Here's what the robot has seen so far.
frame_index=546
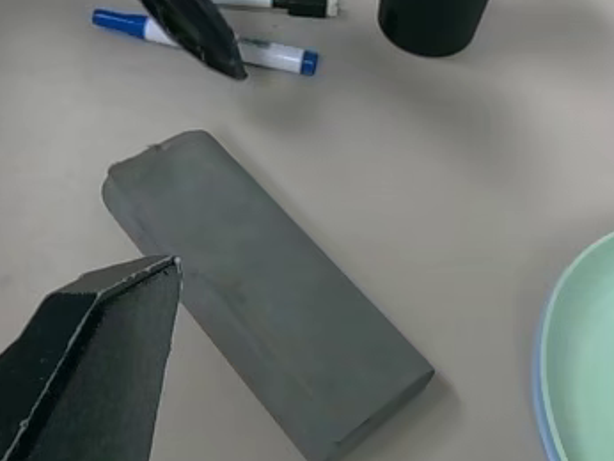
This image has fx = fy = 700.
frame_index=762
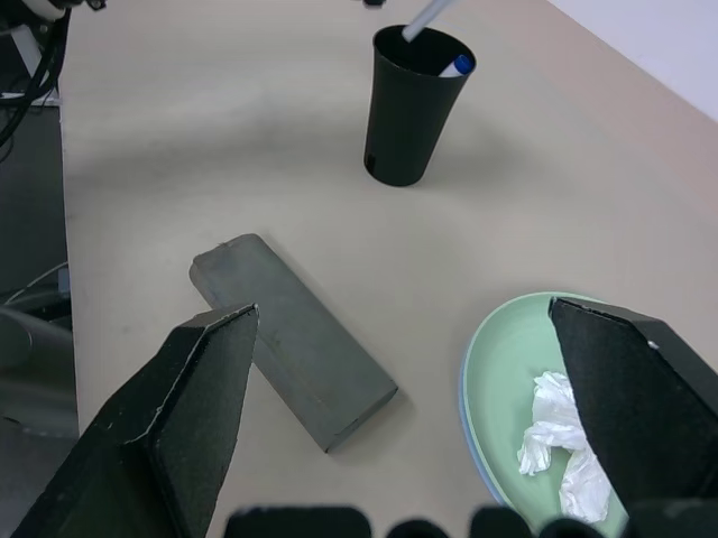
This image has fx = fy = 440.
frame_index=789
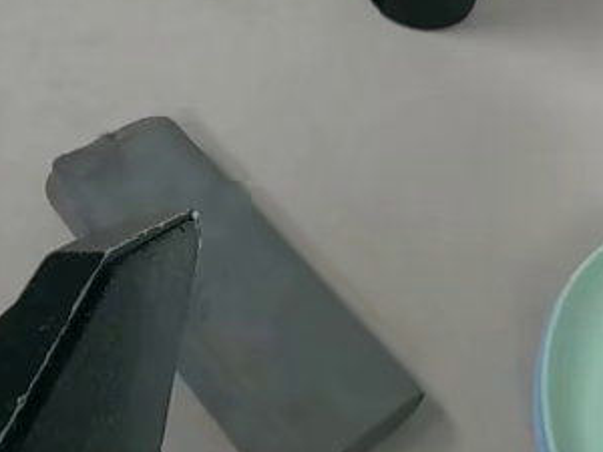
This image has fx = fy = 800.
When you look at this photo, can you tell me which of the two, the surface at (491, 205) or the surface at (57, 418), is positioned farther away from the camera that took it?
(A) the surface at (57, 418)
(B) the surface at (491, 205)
B
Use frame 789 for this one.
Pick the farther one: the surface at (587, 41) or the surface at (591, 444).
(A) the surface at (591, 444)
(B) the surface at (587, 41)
B
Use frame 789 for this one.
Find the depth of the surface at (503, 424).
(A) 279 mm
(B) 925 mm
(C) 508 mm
A
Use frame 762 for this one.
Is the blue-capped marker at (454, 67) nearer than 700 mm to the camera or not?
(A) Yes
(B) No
A
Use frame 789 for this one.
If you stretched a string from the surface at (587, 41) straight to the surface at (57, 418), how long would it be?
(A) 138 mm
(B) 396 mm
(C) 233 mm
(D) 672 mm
B
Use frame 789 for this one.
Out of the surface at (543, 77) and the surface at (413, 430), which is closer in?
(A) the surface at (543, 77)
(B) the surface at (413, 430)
B
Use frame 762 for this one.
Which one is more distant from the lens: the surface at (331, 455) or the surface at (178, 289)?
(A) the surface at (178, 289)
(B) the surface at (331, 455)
A
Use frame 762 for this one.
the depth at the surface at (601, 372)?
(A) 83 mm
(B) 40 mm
A
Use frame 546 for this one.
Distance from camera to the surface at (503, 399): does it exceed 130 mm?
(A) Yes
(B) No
A
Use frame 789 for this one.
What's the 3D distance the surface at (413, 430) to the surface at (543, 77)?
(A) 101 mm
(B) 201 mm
B
